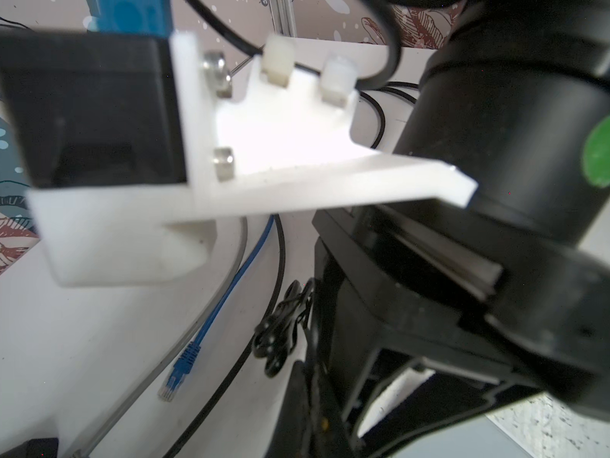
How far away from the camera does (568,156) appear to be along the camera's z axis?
55 mm

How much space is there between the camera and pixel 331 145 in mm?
68

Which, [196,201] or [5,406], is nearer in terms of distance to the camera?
[196,201]

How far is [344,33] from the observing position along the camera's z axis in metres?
0.61

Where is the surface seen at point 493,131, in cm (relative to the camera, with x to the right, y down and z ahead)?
(4.4, -2.1, 5.9)

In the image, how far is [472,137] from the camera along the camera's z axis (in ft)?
0.20

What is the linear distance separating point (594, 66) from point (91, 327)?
0.38 metres

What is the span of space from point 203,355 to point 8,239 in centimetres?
35.0

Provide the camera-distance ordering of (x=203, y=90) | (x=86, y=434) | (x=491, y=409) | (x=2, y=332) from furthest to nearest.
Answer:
(x=2, y=332) > (x=86, y=434) > (x=491, y=409) > (x=203, y=90)

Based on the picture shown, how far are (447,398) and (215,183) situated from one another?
0.326 ft

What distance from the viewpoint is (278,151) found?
0.07 meters

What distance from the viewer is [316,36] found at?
0.64 meters

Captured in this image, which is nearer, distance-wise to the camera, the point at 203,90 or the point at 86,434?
the point at 203,90

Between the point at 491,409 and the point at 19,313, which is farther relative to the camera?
the point at 19,313

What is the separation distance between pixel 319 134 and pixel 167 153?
0.119 feet

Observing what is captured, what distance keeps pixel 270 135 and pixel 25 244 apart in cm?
50.0

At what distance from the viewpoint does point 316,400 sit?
2.92 inches

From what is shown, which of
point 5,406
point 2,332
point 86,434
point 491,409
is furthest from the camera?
point 2,332

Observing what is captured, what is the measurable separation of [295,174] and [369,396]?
0.06m

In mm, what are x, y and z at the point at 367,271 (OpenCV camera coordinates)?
(17, 10, 70)

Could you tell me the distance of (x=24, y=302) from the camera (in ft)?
0.98

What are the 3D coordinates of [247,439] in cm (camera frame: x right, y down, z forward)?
(-4.3, 14.9, 20.0)

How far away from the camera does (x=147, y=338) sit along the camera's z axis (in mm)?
255
